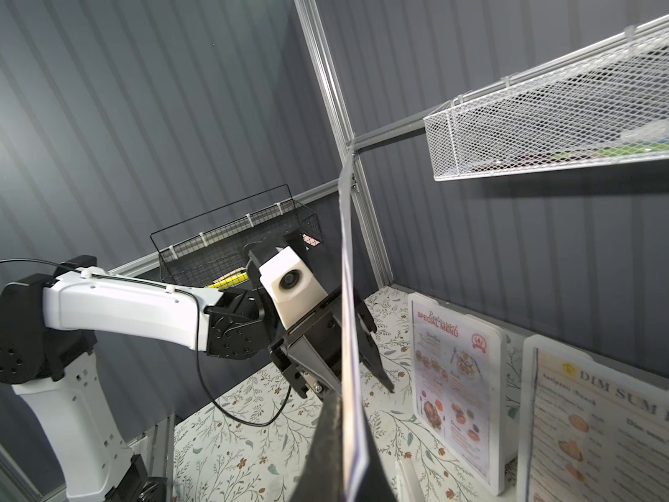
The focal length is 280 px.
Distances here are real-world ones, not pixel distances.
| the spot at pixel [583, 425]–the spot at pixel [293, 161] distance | 77.6 cm |
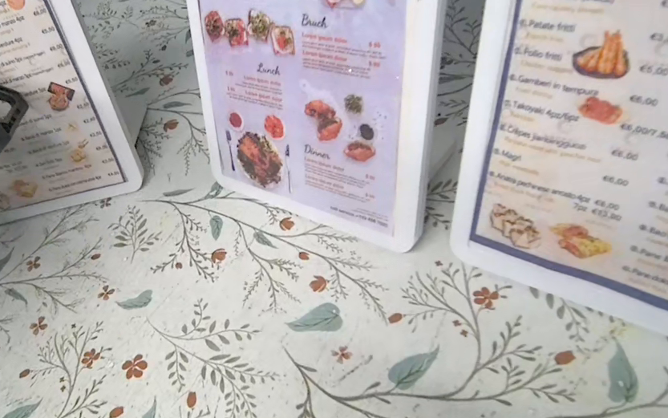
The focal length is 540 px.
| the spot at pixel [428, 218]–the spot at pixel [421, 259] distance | 3.2 cm |
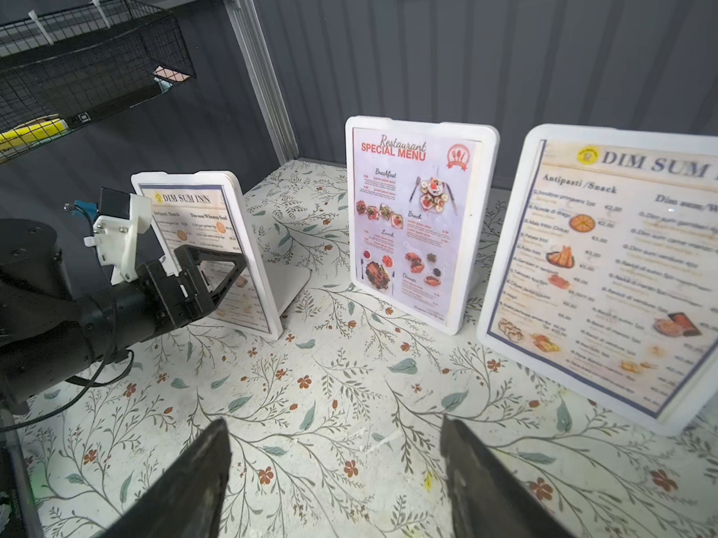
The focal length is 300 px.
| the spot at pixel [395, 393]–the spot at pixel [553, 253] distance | 20.3 cm |
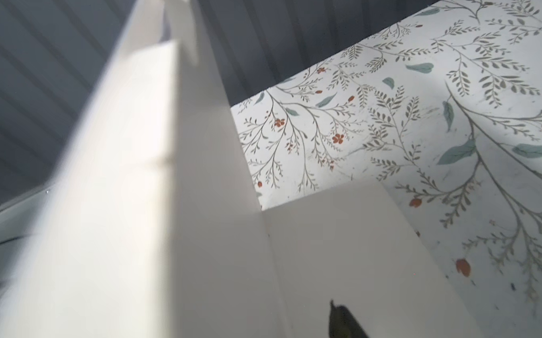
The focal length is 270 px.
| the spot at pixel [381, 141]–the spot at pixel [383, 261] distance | 12.0 cm |
